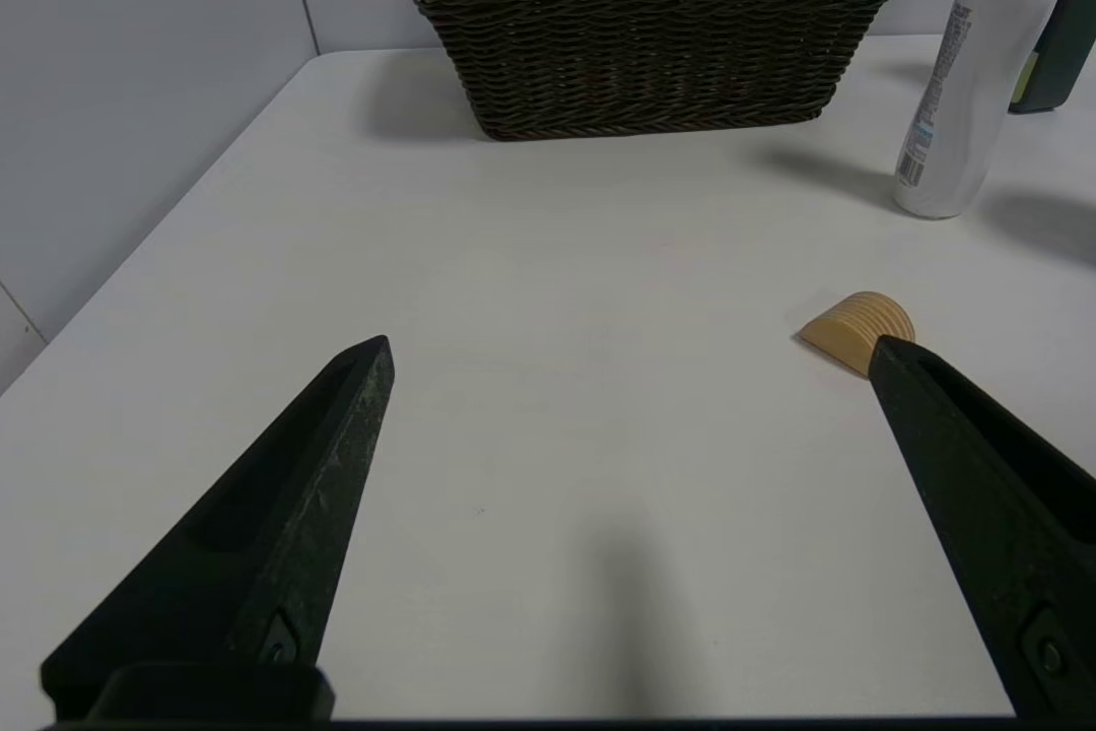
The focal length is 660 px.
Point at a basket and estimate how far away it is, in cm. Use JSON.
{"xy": [574, 67], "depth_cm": 38.6}
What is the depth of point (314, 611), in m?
0.08
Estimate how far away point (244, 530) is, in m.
0.08
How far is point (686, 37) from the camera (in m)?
0.37
